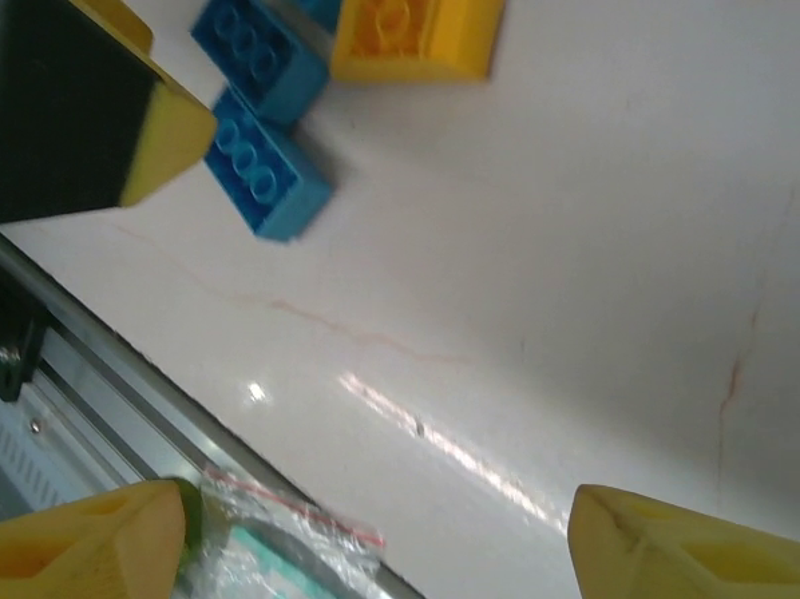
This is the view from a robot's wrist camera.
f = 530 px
**Is moving left what the blue brick at 278,190 must do to come in line with the stationary gripper? (yes/no)**
No.

**Which vertical direction, in this photo, should the gripper move to put distance between itself and the yellow lego at 391,40?**
Down.

**The direction from the yellow lego at 391,40 to the blue brick at 278,190 in the image: down or up?**
Down.

